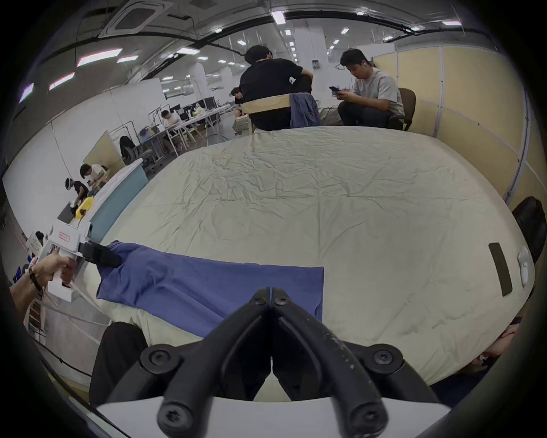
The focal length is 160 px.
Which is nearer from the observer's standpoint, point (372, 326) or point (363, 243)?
point (372, 326)

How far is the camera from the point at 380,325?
175 mm

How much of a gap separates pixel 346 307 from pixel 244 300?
16.5 cm

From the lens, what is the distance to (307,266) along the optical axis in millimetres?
280

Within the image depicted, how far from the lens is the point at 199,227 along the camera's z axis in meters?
0.418

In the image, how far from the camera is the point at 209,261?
0.311 meters

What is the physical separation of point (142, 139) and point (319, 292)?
4.989m

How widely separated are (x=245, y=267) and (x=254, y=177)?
0.344 m

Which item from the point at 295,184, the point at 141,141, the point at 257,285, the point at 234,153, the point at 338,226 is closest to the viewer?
the point at 257,285

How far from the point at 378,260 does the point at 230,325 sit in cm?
28.5

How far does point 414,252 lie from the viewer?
238 mm

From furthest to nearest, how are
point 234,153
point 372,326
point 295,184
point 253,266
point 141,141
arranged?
point 141,141, point 234,153, point 295,184, point 253,266, point 372,326

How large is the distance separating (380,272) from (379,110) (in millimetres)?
1261

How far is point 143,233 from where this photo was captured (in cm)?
46.1

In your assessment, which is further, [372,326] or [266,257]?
[266,257]

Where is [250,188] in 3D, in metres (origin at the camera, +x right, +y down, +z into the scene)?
(-0.073, -0.098, 0.500)

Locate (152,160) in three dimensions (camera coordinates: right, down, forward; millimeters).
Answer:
(-3079, -1494, 3164)

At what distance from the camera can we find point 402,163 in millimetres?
455

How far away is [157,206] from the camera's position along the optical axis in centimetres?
56.7

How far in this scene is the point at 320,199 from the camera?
0.400 metres

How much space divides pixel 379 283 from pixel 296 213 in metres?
0.236

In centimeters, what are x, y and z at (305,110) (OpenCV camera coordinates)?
(21.8, -74.4, 92.8)

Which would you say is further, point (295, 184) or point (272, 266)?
point (295, 184)
